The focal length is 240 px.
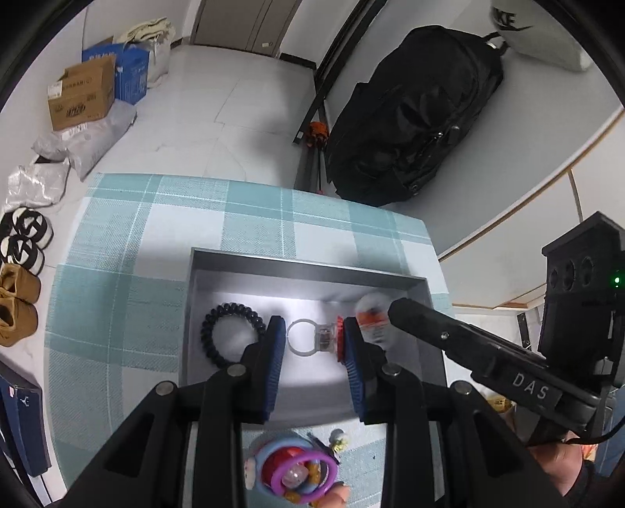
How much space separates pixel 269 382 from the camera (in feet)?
0.246

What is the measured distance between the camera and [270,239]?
0.222 m

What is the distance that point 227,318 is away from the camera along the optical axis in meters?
0.171

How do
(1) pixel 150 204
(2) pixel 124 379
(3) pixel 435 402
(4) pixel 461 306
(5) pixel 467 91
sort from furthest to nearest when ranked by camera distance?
(4) pixel 461 306 → (5) pixel 467 91 → (1) pixel 150 204 → (2) pixel 124 379 → (3) pixel 435 402

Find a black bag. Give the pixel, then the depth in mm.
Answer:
(414, 117), 305 mm

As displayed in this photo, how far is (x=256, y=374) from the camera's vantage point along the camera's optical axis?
0.077m

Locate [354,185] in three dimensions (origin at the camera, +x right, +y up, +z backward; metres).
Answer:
(0.086, 0.164, -0.461)

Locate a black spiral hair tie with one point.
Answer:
[227, 332]

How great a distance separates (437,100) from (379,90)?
0.470 ft

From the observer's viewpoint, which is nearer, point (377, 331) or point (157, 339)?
point (157, 339)

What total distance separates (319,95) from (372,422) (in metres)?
1.036

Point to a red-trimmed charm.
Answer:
[313, 337]

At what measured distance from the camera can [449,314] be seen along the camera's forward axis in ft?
0.889

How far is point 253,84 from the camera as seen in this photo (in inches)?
45.55

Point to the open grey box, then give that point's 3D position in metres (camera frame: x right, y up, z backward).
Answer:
(305,270), at (-0.005, -0.003, -0.158)

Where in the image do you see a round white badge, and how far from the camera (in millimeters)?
[371, 319], 184 millimeters

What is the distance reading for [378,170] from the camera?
1.344ft

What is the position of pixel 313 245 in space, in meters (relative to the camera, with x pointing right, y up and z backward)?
(0.001, 0.021, -0.239)

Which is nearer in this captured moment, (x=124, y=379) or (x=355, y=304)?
(x=124, y=379)

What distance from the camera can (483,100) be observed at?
24.7 centimetres

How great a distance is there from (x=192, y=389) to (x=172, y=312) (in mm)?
107

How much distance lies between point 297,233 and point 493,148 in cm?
37.3
